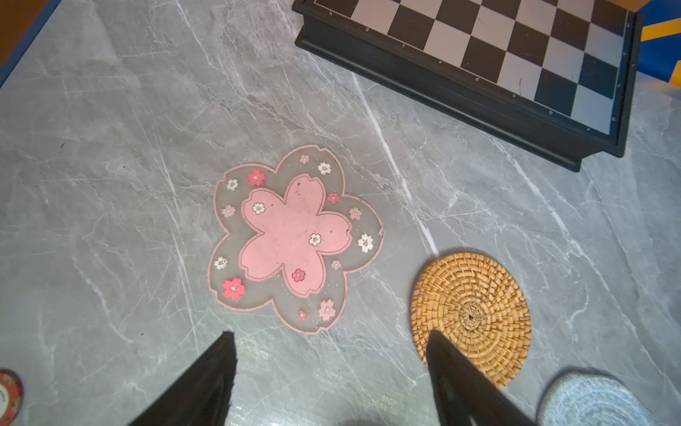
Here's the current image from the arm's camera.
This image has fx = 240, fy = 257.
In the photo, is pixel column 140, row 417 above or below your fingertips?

below

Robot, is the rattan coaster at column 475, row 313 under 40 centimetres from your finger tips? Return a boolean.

true

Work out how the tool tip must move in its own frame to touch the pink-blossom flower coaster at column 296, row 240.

left: 2.9 centimetres, down: 3.0 centimetres, forward: 11.7 centimetres

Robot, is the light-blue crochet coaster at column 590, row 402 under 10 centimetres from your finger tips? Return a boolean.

false

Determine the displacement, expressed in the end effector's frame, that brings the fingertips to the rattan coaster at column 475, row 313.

right: 12.7 centimetres, down: 8.1 centimetres, forward: 8.4 centimetres

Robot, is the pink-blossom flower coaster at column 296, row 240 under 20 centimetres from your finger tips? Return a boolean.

true

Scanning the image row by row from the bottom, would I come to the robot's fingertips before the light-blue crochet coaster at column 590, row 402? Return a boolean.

false

